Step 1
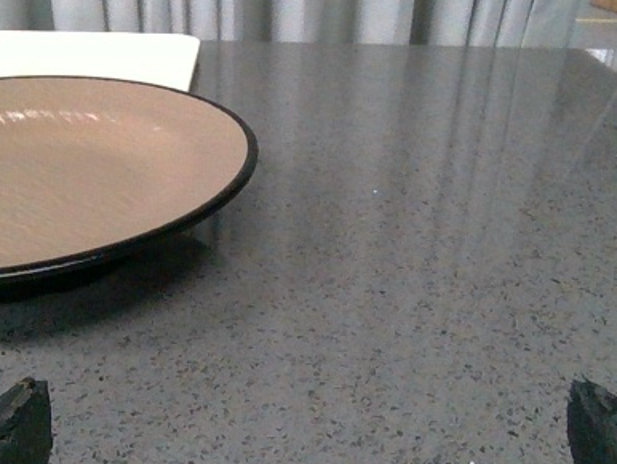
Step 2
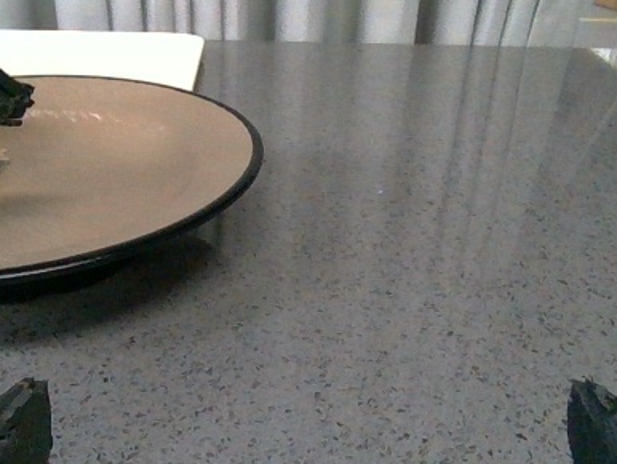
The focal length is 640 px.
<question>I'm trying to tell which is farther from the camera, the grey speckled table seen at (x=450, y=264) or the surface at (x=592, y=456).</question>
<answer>The grey speckled table seen at (x=450, y=264).</answer>
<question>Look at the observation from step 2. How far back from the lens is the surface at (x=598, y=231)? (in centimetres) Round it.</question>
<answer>35cm.</answer>
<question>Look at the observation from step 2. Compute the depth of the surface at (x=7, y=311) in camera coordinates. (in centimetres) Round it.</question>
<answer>25cm.</answer>
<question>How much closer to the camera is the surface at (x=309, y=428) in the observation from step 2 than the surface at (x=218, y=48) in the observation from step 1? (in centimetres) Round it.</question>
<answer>47cm.</answer>
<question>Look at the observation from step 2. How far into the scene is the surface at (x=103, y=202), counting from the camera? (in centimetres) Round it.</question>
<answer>29cm.</answer>
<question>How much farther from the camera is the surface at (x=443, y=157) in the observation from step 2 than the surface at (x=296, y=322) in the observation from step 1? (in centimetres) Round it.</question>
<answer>17cm.</answer>
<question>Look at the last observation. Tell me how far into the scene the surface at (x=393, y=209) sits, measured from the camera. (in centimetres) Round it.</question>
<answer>36cm.</answer>
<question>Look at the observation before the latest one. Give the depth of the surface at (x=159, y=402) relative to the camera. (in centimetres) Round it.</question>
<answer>21cm.</answer>
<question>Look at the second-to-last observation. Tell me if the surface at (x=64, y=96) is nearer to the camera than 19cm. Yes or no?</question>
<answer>No.</answer>
